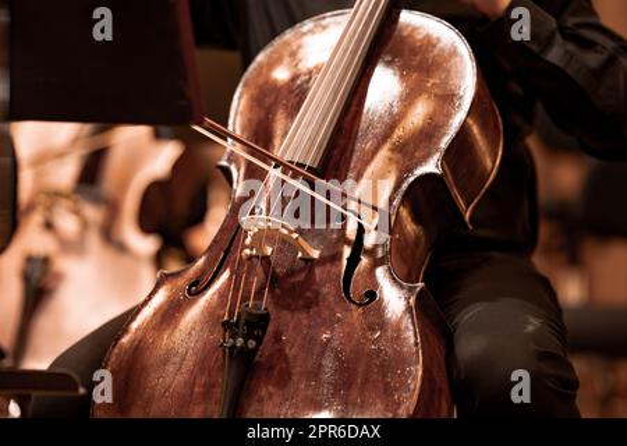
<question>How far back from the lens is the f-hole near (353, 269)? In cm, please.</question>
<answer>232.6 centimetres</answer>
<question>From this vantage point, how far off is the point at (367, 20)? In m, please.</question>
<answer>2.539 metres</answer>
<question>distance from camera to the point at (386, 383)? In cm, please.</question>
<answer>218.5 centimetres</answer>
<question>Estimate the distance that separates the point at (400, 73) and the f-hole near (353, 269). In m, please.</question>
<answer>0.353 metres</answer>
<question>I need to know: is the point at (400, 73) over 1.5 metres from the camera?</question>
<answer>yes</answer>
